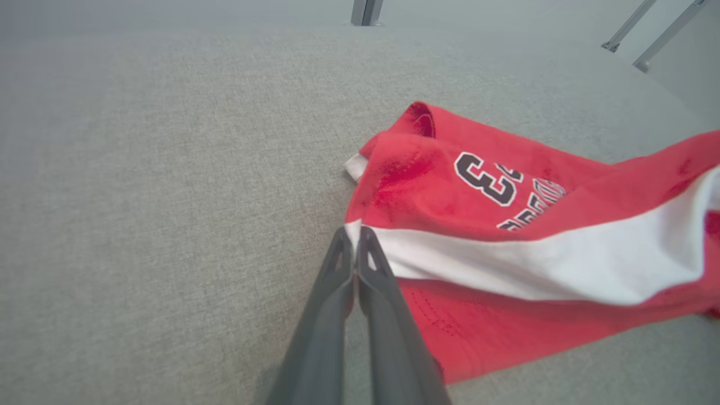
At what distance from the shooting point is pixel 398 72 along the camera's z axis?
9.39 inches

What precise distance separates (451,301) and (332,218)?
2.75 inches

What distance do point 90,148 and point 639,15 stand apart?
4.715 ft

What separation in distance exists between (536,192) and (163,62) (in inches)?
10.12

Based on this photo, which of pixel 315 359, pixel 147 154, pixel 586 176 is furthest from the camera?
pixel 586 176

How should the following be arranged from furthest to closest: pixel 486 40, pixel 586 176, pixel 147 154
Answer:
1. pixel 486 40
2. pixel 586 176
3. pixel 147 154

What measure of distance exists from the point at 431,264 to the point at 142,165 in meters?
0.15

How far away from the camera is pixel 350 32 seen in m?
0.28

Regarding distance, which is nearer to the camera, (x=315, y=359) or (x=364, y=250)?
(x=315, y=359)

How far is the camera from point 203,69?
0.636ft

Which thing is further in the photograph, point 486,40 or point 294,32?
point 486,40

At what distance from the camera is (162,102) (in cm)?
16.7

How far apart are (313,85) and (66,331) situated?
19.0 cm

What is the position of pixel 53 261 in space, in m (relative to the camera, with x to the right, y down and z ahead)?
(-0.127, 0.019, 0.107)

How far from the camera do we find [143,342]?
100mm

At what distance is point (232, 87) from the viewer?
0.612 ft

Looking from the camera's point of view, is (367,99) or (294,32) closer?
(367,99)

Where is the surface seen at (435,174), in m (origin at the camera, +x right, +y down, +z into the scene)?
(0.035, -0.019, 0.130)

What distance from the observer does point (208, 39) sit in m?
0.22

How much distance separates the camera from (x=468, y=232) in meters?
0.11

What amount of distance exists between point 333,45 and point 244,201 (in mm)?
192

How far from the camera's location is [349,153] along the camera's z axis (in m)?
0.17

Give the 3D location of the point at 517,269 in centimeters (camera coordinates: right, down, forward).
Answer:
(6.3, 2.2, 11.0)
